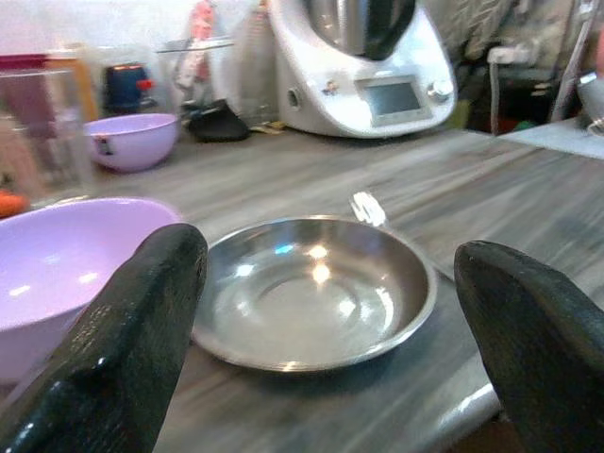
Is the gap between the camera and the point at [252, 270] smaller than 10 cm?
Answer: no
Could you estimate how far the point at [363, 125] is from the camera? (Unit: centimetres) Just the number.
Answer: 58.8
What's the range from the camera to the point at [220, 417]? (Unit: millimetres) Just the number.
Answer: 189
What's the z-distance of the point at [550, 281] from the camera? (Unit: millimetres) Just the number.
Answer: 73
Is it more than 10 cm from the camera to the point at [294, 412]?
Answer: yes
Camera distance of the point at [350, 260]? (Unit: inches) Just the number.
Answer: 11.4
